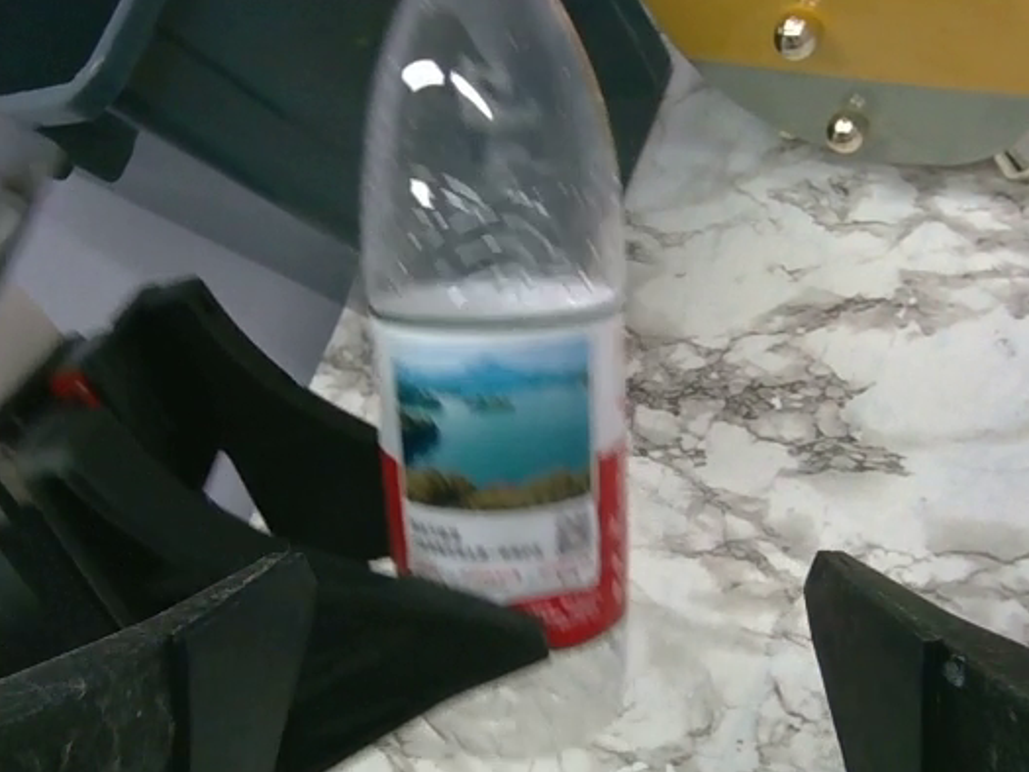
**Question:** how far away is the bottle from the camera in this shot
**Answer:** about 19.3 centimeters

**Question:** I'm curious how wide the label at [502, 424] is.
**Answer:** about 6.0 centimeters

